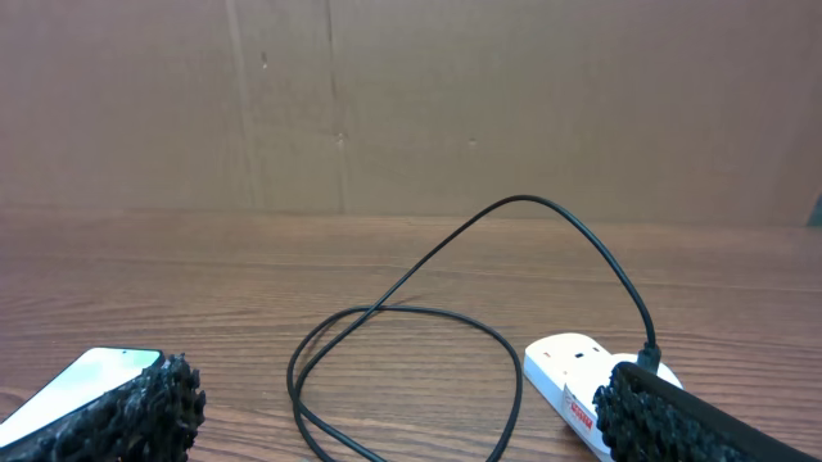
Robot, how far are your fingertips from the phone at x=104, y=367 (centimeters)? 37 cm
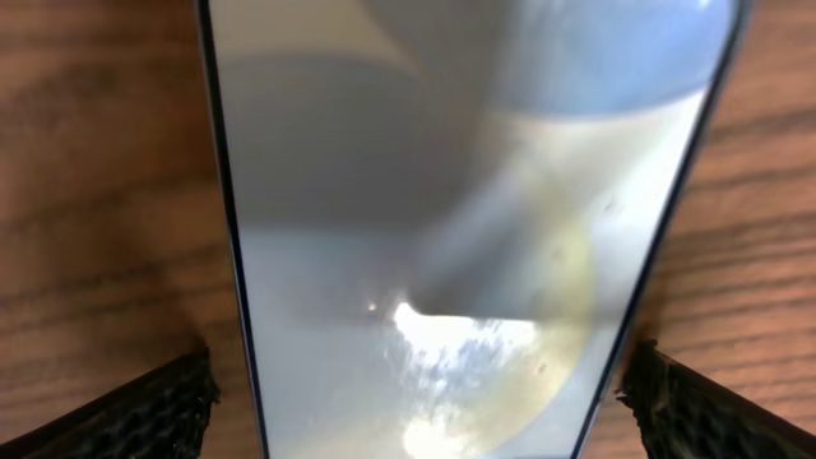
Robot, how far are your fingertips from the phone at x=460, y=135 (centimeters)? 6 cm
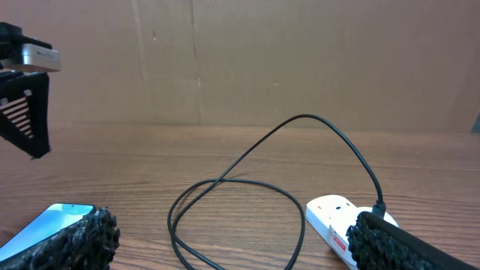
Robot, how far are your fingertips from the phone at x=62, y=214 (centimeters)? 37 cm
